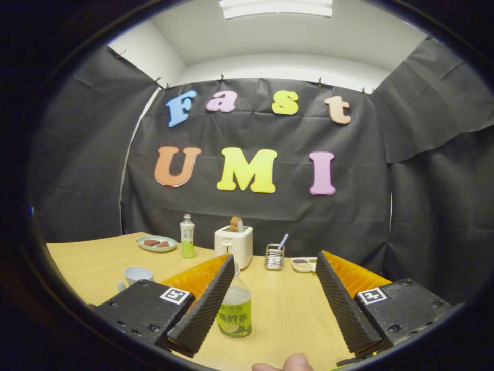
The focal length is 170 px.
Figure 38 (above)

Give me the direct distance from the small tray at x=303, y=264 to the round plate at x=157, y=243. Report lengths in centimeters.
68.5 cm
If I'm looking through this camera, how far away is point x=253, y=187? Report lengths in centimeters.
87.2 cm
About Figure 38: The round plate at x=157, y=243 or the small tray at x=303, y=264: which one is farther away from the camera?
The round plate
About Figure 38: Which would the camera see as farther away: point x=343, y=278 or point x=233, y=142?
Point x=233, y=142
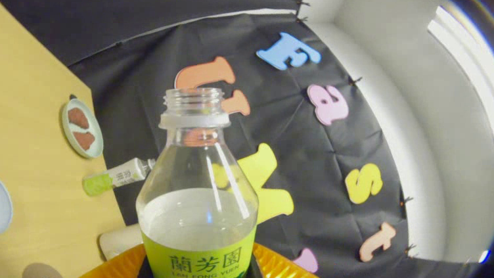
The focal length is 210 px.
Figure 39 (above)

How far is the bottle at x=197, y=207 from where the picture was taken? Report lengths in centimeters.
8.4 cm
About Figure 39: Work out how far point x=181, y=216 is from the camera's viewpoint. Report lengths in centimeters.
8.1 cm
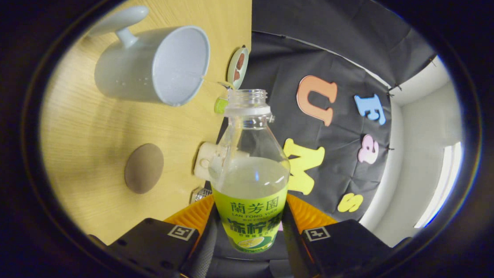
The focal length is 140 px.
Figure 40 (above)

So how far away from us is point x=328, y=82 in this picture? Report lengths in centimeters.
70.8 cm
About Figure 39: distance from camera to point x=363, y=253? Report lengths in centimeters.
74.2 cm
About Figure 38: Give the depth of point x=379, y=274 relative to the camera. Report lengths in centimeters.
56.3 cm
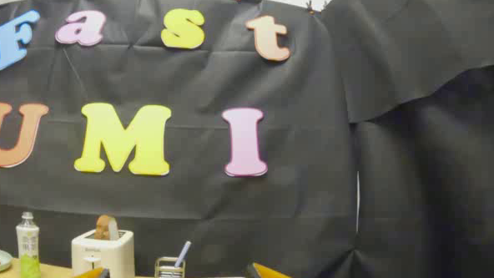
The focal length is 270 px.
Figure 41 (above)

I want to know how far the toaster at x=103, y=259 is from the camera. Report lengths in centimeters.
47.7 cm
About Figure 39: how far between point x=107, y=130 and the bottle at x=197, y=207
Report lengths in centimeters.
76.4 cm
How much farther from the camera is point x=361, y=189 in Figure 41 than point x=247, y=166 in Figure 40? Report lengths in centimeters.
79.4 cm
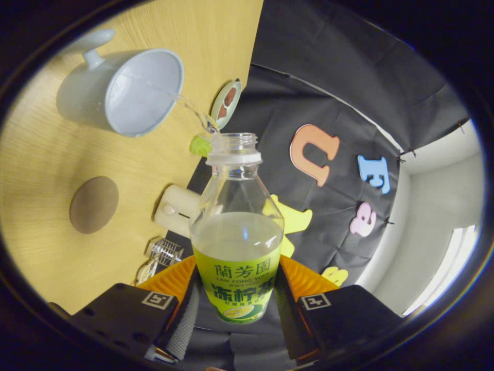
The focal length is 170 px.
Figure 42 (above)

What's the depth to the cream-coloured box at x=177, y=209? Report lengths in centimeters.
45.2 cm
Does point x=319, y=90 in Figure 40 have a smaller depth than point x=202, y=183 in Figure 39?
No
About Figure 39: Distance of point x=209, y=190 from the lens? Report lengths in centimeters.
8.8 cm
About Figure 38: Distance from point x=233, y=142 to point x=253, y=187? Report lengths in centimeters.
32.1 cm
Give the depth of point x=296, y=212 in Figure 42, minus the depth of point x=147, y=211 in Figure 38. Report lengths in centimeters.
-15.5 cm
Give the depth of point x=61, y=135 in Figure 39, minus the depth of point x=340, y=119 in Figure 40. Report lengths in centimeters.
-29.2 cm
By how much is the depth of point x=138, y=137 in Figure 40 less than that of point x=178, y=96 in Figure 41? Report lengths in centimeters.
69.5 cm
